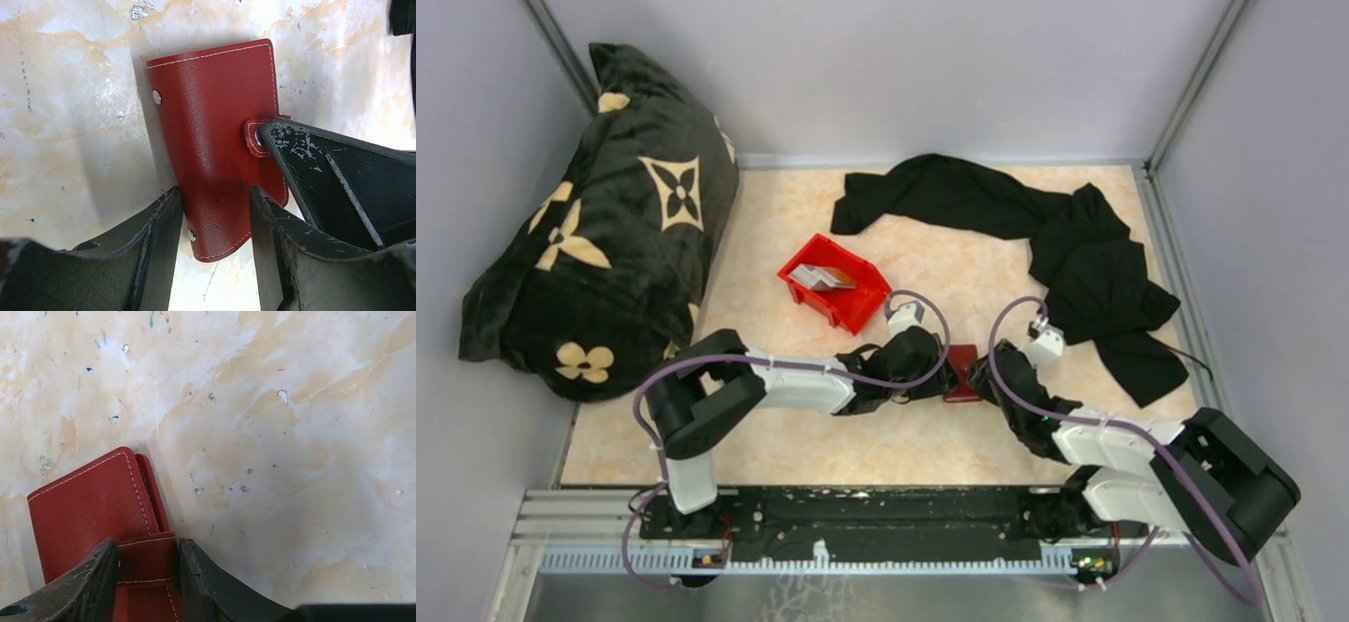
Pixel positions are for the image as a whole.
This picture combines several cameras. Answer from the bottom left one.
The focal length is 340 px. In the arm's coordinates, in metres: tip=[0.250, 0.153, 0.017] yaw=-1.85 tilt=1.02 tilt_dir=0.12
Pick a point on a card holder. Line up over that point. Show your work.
Card holder: pixel (86, 505)
Where the gripper would land: (150, 545)
Offset right in the picture ≈ -0.036 m
Offset up in the picture ≈ 0.018 m
Picture right, in the arm's axes = (cos(yaw), sin(yaw)) = (cos(-1.85), sin(-1.85)) = (-0.276, -0.961)
Picture up, in the arm's axes = (-sin(yaw), cos(yaw)) = (0.961, -0.276)
Move = offset right × picture right + offset up × picture up = -0.036 × (-0.276, -0.961) + 0.018 × (0.961, -0.276) = (0.027, 0.030) m
Goal = tip + move = (0.250, 0.153) + (0.027, 0.030) = (0.277, 0.183) m
Distance to move = √(0.027² + 0.030²) = 0.040 m
Lined up to begin with (within 0.02 m)? 0.040 ≥ 0.02, so no
